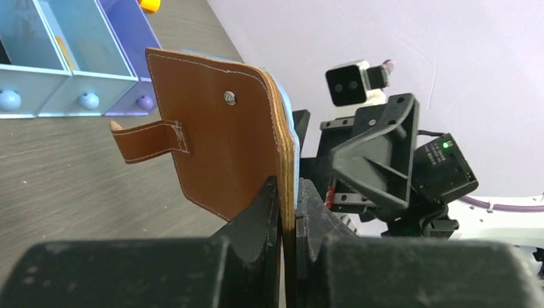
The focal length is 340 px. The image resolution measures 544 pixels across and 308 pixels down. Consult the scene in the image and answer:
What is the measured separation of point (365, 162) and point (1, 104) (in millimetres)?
303

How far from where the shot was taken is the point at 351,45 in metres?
0.753

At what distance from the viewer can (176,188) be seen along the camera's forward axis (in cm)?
45.3

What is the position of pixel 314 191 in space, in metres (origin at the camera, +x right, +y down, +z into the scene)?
(0.016, 0.014, 0.123)

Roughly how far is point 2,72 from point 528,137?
836mm

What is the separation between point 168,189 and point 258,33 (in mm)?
530

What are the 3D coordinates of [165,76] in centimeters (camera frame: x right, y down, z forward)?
(-5.6, -4.1, 18.0)

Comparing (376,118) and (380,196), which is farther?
(376,118)

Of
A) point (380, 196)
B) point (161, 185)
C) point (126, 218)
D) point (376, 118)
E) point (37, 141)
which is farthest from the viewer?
point (161, 185)

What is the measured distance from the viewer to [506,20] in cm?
63.4

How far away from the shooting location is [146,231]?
1.264 feet

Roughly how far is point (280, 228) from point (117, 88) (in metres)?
0.334

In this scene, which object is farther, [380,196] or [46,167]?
[46,167]

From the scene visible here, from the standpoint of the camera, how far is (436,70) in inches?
27.53

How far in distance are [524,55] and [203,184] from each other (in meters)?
0.733

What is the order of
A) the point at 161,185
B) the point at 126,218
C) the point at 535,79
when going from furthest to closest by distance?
the point at 535,79 → the point at 161,185 → the point at 126,218

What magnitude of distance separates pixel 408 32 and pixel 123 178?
63.1cm

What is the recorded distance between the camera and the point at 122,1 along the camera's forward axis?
1.545 ft

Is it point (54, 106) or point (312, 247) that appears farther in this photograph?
point (54, 106)

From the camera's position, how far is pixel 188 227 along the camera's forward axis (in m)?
0.437

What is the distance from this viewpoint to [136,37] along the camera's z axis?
468 millimetres

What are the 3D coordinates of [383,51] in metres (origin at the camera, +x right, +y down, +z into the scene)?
(0.251, -0.230, 0.730)

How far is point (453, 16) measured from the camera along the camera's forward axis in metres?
0.666
